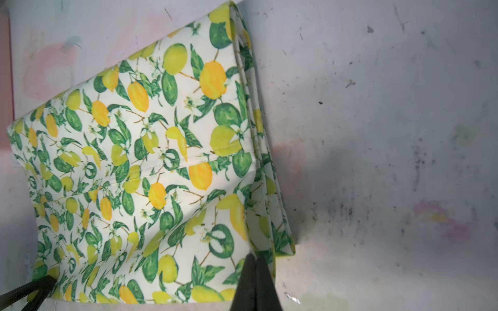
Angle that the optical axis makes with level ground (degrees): 67
